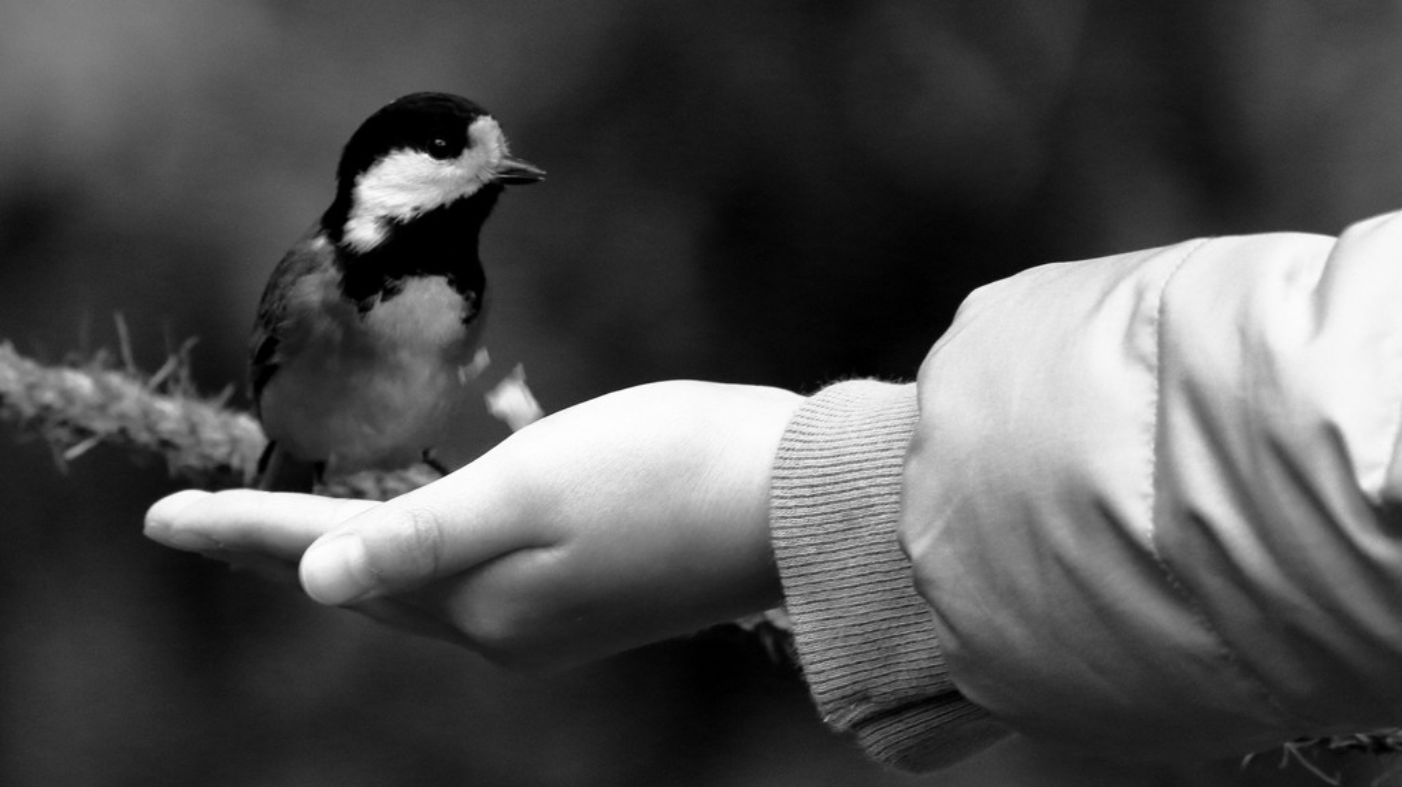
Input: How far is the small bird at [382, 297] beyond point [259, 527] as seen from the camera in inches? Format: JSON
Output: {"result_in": 5.2}
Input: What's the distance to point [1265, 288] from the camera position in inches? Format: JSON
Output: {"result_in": 14.2}
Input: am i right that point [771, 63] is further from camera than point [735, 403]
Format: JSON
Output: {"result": true}
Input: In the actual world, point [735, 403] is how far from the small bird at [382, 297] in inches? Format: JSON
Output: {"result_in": 5.4}
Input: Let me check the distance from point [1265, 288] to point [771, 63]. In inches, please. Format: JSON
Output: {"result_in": 14.2}
